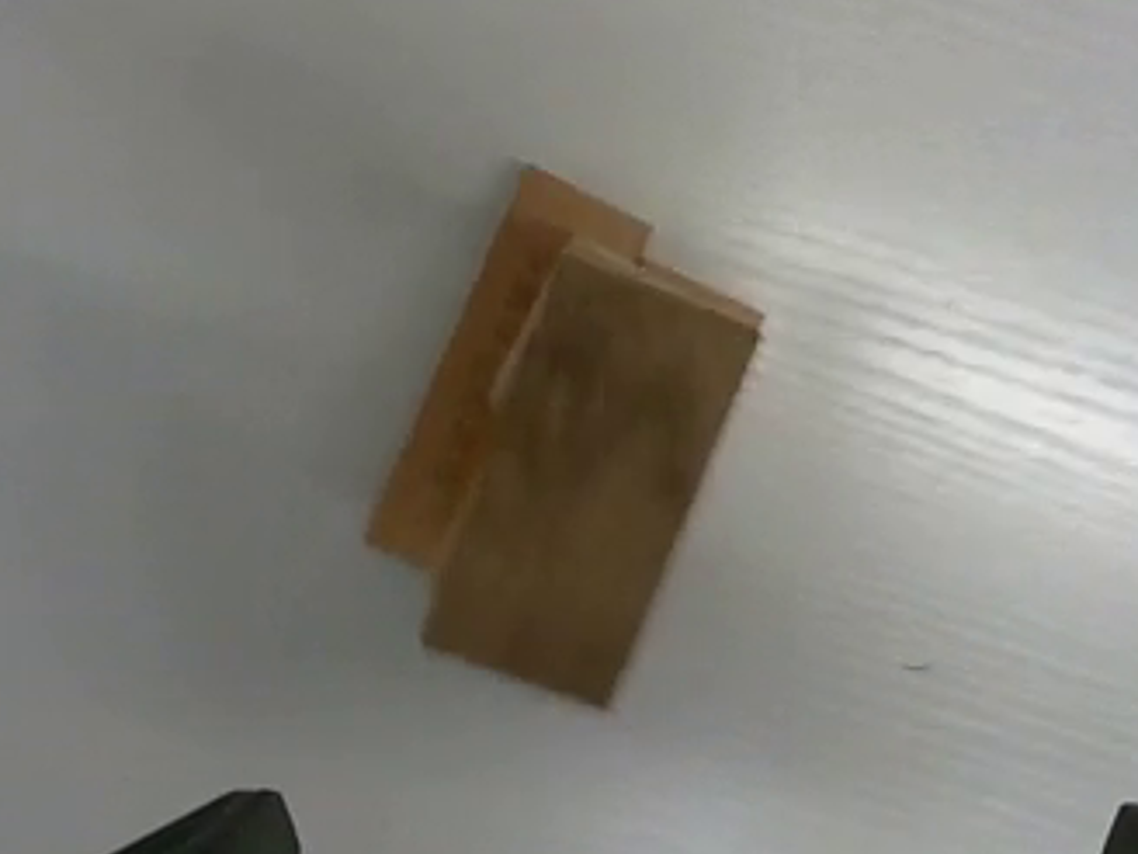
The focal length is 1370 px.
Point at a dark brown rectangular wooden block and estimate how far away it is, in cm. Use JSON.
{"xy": [622, 387], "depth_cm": 19.0}
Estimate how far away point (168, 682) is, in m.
0.273
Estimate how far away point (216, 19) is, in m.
0.242
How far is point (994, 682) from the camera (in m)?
0.281
